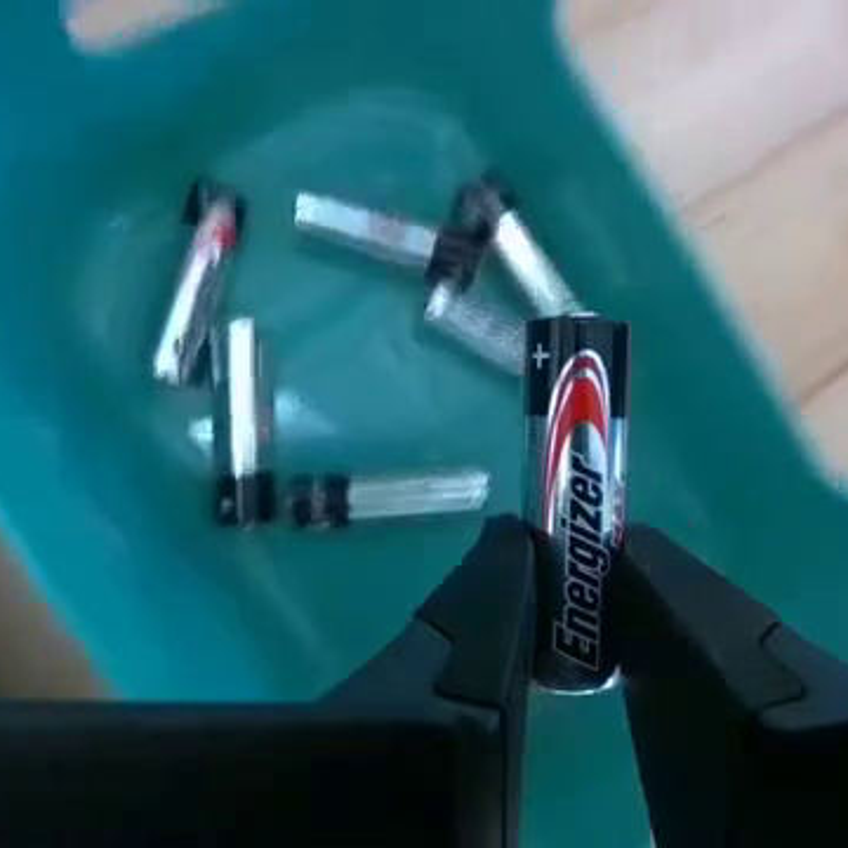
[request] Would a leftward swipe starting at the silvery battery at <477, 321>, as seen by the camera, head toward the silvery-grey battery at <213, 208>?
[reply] yes
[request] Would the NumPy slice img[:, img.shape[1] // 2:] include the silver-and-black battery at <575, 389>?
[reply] yes
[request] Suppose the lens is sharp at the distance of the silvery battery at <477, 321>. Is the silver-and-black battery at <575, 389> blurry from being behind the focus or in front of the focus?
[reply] in front of the focus
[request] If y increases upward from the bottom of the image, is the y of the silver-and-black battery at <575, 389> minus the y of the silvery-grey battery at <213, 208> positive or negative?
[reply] negative
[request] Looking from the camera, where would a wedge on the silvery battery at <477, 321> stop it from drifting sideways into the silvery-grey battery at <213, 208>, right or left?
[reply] left
